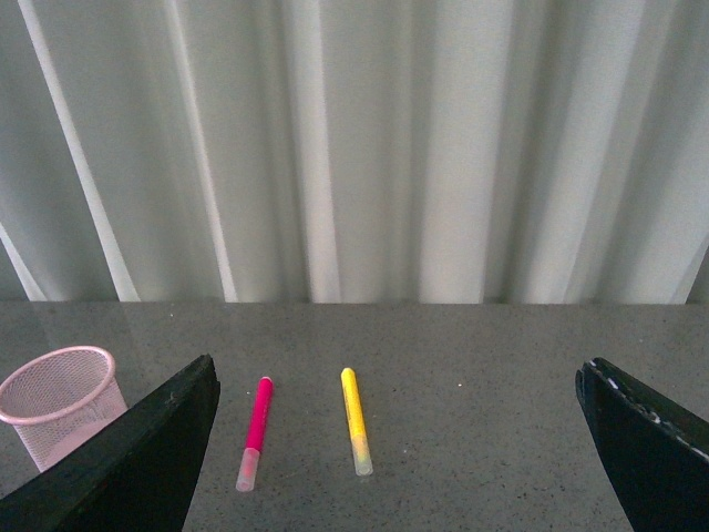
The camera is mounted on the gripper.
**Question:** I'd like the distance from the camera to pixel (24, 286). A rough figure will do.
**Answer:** approx. 667 mm

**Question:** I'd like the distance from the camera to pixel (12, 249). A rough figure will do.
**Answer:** approx. 615 mm

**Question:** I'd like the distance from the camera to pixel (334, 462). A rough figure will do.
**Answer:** approx. 412 mm

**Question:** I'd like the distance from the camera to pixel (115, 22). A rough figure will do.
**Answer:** approx. 496 mm

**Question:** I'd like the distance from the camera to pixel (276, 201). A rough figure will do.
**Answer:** approx. 611 mm

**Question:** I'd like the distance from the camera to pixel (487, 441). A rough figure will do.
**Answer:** approx. 427 mm

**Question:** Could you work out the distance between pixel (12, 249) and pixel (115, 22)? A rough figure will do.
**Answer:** approx. 350 mm

